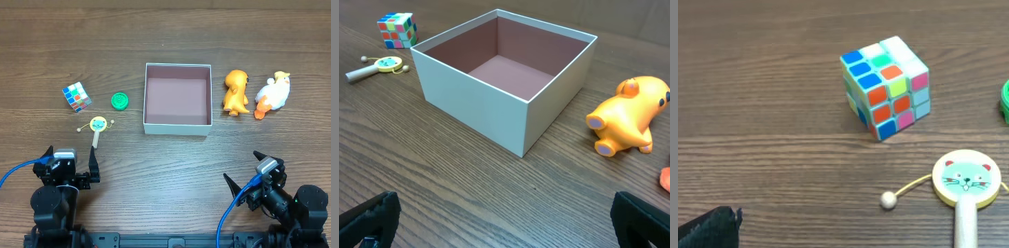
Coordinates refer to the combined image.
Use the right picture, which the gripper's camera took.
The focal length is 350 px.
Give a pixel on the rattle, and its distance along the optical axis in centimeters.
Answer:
(966, 189), 24.1 centimeters

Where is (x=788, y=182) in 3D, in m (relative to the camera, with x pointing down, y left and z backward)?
(0.046, 0.042, -0.294)

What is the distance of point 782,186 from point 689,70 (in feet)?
0.72

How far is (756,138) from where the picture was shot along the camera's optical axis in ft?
1.10

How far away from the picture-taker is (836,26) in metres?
0.45

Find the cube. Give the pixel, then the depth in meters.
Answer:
[886, 87], 0.267 meters

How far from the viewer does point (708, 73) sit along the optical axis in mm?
425

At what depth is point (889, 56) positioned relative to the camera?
287 millimetres

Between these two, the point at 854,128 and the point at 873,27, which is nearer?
the point at 854,128

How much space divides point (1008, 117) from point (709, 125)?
0.906 feet

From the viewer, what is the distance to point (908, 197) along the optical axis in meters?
0.26

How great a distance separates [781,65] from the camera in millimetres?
411

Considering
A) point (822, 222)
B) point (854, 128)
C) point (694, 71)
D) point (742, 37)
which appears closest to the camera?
point (822, 222)

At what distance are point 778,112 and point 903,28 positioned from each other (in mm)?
182

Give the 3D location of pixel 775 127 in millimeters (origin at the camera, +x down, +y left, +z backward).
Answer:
(3, 60, -341)

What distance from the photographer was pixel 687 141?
1.155 feet

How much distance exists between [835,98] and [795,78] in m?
0.06

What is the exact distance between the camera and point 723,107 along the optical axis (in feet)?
1.24

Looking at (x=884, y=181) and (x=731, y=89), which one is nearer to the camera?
(x=884, y=181)
